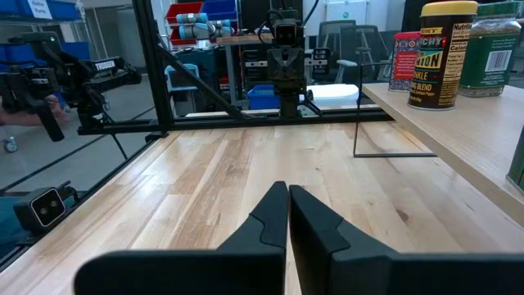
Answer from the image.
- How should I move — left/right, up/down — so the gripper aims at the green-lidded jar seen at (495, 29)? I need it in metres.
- Right 0.259m, up 0.080m
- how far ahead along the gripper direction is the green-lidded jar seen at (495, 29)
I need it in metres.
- 0.240m
